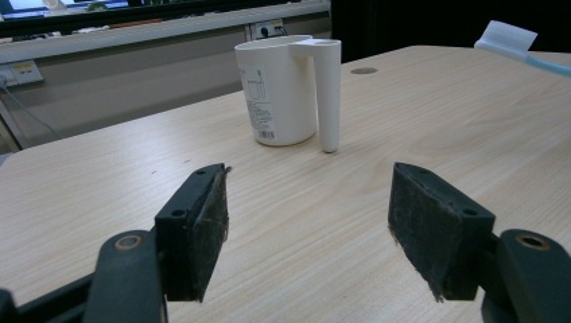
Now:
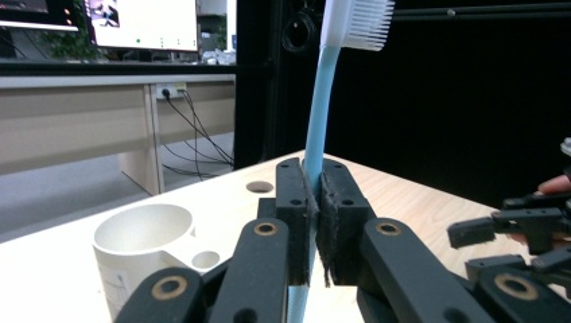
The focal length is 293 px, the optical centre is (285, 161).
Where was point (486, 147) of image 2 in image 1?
out of view
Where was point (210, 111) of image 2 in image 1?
hidden
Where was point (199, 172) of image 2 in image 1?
hidden
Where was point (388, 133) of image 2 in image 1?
hidden
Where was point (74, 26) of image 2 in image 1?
out of view
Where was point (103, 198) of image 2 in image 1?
hidden
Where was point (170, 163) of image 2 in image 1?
hidden
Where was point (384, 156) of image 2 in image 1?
hidden
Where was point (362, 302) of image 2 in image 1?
on the gripper
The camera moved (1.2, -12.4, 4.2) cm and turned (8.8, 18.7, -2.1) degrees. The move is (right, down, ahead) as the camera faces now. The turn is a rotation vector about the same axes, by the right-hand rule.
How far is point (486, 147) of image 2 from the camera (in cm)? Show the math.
Same point in image 1: out of view, so can't triangulate
Depth: about 97.3 cm
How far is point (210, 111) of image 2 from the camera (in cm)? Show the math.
Same point in image 1: hidden, so can't triangulate
Depth: about 181.6 cm
